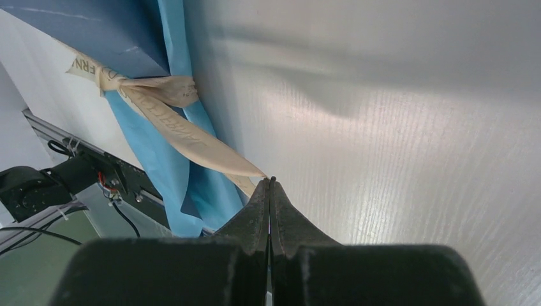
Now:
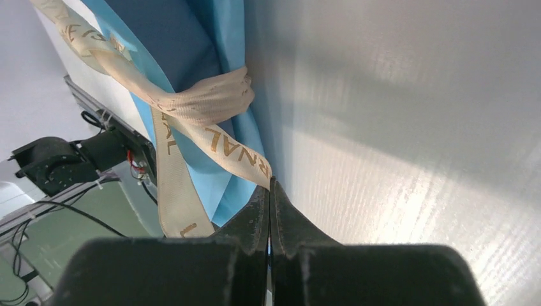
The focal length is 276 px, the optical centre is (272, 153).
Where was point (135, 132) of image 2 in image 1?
[105, 153]
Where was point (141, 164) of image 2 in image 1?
[113, 182]
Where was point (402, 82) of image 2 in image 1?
[299, 81]
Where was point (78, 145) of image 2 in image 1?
[48, 172]
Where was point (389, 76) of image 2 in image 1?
[291, 78]
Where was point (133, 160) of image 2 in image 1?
[104, 180]
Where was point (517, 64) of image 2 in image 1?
[347, 65]
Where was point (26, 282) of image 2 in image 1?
out of view
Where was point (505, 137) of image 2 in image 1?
[354, 106]
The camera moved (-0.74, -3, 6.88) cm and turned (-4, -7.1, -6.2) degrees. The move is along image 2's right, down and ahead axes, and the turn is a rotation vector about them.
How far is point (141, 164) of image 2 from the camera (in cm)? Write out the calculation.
Match in image 1: (113, 182)
Lens distortion: small
Corrected for the turn = (113, 182) rotated by (4, 7.1, 6.2) degrees = (155, 147)
Disparity in y = 147 - 164 = -17 px
Pixels from centre = 147 - 153 = -6 px
Depth = (focal length × move down - pixels from centre × move ahead) / disparity = (276 × (-3) - (-6) × 6.88) / (-17) = (-828 - (-41.28)) / (-17) = -786.72 / (-17) = 46.3 cm
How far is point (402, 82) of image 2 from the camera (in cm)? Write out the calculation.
Match in image 1: (299, 81)
Lens distortion: small
Corrected for the turn = (299, 81) rotated by (4, 7.1, 6.2) degrees = (344, 64)
Disparity in x = 344 - 402 = -58 px
Pixels from centre = 344 - 272 = 72 px
Depth = (focal length × move right - pixels from centre × move ahead) / disparity = (276 × (-0.74) - 72 × 6.88) / (-58) = (-204.24 - 495.36) / (-58) = -699.6 / (-58) = 12.1 cm
